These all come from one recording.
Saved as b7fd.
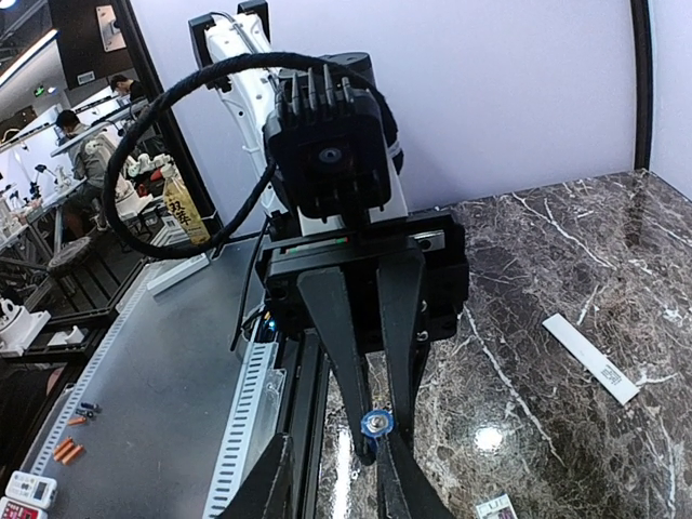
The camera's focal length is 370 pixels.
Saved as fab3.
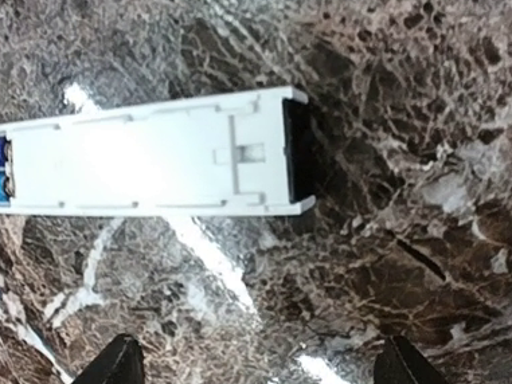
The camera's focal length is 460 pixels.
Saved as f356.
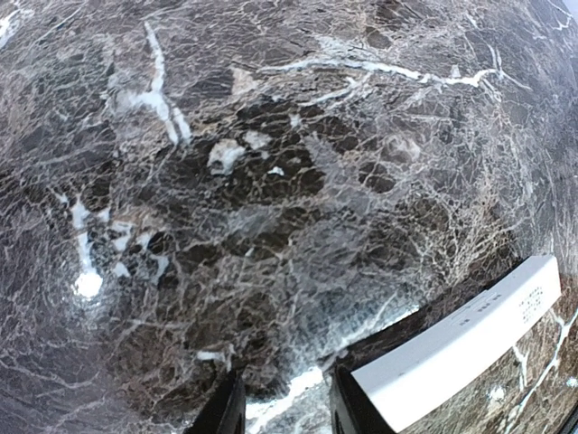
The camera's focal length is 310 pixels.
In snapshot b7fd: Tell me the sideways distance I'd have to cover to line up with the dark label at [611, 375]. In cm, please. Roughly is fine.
right by 30 centimetres

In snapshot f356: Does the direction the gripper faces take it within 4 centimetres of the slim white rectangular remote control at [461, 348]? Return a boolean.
false

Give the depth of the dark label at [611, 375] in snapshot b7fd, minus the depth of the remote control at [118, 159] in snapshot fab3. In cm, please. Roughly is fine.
20 centimetres

